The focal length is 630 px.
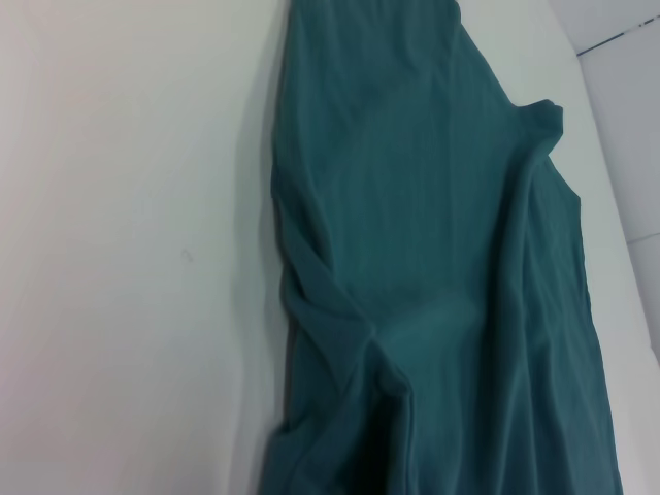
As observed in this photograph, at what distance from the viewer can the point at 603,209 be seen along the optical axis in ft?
2.874

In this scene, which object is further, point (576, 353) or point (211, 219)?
point (576, 353)

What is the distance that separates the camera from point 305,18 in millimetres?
318

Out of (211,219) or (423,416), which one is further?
(423,416)

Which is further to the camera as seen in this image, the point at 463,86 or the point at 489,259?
the point at 463,86

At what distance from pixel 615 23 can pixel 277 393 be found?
109.8 centimetres

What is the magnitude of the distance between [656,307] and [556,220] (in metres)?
0.404

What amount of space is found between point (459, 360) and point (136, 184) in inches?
8.18

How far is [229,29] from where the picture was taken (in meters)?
0.270

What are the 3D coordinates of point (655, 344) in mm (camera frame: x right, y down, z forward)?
(465, 130, 889)

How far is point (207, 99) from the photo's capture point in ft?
0.798

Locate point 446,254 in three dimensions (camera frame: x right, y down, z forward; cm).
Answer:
(7.3, 0.1, 37.3)

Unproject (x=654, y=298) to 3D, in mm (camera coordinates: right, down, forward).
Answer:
(480, 67, 921)

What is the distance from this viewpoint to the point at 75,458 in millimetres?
156

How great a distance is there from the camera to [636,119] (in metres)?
1.039

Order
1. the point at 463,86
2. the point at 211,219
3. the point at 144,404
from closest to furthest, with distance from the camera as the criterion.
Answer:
1. the point at 144,404
2. the point at 211,219
3. the point at 463,86

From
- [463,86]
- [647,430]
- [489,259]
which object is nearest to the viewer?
[489,259]

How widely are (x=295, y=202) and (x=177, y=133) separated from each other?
5.3cm

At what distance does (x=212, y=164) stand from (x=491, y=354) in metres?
0.211

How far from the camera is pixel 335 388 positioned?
216mm

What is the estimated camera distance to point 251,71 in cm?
27.4

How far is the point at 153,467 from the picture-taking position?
0.568ft

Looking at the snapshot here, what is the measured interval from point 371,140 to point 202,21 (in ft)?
0.369
